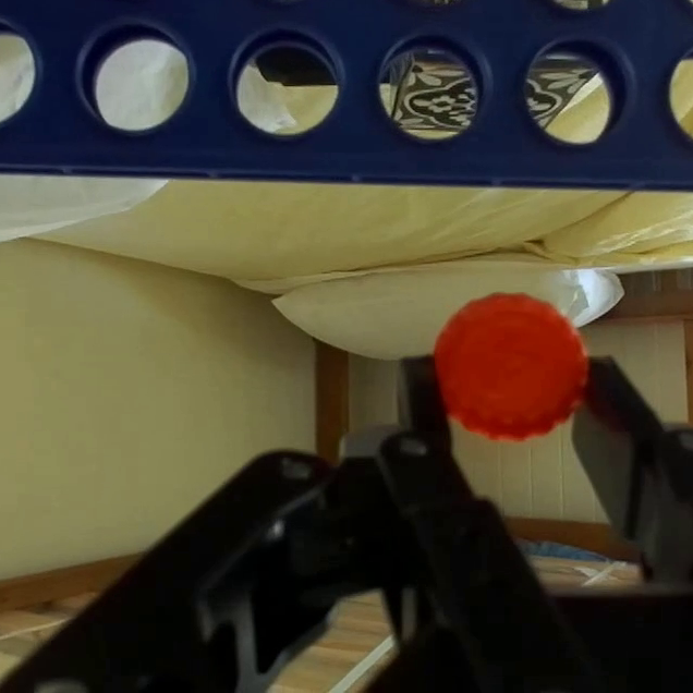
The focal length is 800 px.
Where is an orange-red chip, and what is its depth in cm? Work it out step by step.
Pixel: (508, 348)
Opposite edges: (493, 294), (529, 436)
Span in pixels = √((529 − 493)² + (436 − 294)²) = 146 px
Physical span ≈ 3.0 cm
Distance from the camera = focal length × physical span ÷ span in pixels = 800 × 3.0 ÷ 146 = 16.4 cm
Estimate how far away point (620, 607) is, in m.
0.09
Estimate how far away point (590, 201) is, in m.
1.14
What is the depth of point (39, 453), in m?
1.54
